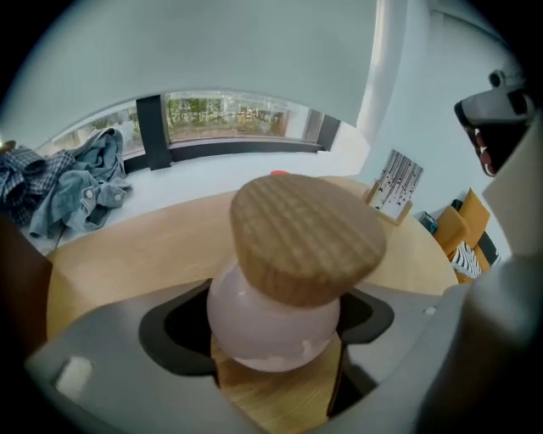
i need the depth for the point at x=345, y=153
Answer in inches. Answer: Approximately 27.7 in.
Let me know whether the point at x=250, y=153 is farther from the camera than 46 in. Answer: No.
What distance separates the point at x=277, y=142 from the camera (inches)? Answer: Approximately 23.8 in.
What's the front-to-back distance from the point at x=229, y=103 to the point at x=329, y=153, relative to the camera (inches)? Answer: Approximately 11.7 in.
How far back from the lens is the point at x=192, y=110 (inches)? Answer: Approximately 16.4 in.
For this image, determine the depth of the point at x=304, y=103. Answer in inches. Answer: Approximately 15.1 in.
